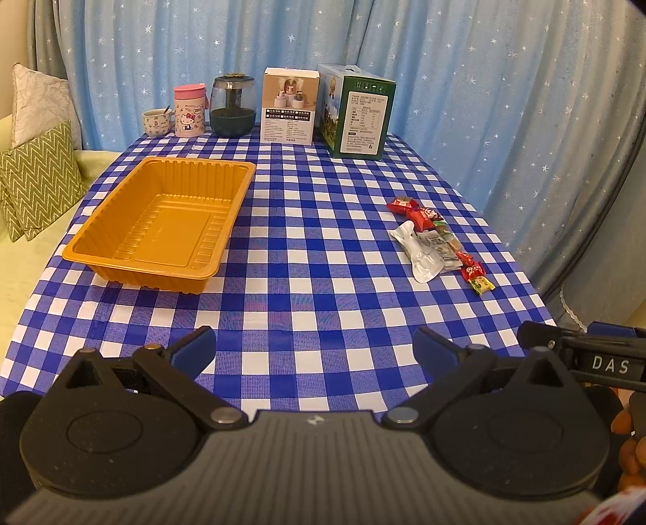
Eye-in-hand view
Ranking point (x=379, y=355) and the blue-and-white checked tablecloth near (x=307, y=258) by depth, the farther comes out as the blue-and-white checked tablecloth near (x=307, y=258).
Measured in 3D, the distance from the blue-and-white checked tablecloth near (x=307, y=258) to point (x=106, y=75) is 126 cm.
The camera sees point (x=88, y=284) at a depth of 33 cm.
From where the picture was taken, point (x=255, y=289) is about 37 cm away.
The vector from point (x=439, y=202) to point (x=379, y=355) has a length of 41 cm.
